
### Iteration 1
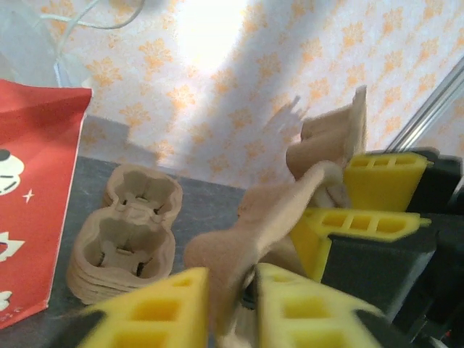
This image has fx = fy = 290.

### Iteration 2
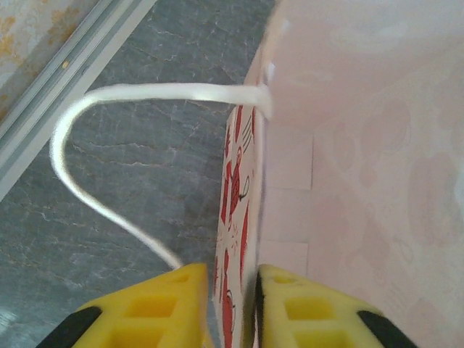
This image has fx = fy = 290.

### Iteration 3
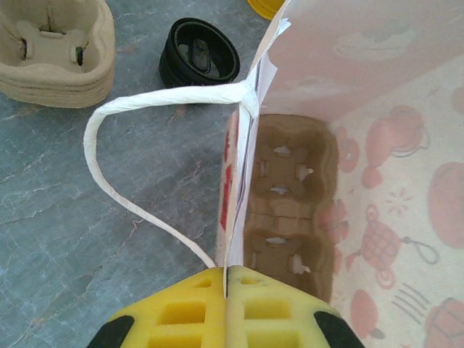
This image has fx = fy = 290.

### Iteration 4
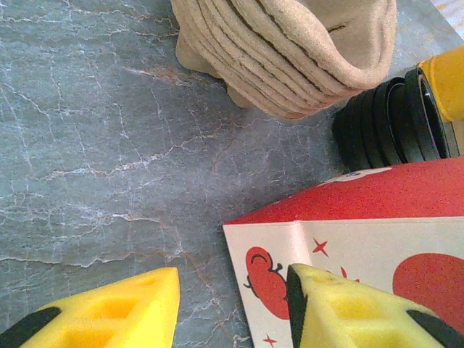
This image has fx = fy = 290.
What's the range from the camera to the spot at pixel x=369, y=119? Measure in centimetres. Depth: 21.6 cm.
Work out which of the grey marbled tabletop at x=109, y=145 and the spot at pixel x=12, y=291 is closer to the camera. The spot at pixel x=12, y=291 is closer.
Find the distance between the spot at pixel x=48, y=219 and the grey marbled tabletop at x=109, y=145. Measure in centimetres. 4.4 cm or so.
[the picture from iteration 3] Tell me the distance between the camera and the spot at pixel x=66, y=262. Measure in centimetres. About 28.3 cm.
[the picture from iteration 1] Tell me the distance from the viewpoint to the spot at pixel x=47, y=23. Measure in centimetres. Depth: 43.1 cm.
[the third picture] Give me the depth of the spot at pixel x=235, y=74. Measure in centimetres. 33.9 cm.
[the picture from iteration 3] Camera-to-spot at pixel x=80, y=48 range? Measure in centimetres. About 28.5 cm from the camera.
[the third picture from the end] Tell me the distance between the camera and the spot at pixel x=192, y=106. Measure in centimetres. The depth is 34.1 cm.
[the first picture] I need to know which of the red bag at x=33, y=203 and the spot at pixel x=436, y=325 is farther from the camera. The more distant is the red bag at x=33, y=203.
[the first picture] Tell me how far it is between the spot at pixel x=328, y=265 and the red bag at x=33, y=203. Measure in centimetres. approx 20.8 cm
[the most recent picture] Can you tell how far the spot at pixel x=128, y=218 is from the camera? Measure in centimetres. 14.4 cm from the camera.
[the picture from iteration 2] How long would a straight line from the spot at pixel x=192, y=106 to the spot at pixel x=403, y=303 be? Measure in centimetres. I get 27.6 cm.
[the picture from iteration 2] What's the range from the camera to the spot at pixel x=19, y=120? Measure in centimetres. Depth: 32.4 cm.
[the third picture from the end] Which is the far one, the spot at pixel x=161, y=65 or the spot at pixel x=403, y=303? The spot at pixel x=161, y=65, by depth.
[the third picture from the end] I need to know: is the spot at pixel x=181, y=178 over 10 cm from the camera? Yes.
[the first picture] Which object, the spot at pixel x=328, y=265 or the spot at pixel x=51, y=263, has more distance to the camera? The spot at pixel x=51, y=263, it's more distant.
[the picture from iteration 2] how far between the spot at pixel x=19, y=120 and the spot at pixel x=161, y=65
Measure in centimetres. Approximately 17.4 cm.
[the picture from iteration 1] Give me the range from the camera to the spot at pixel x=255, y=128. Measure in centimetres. 65.7 cm or so.
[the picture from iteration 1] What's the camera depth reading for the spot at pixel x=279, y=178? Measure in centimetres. It's 78.0 cm away.
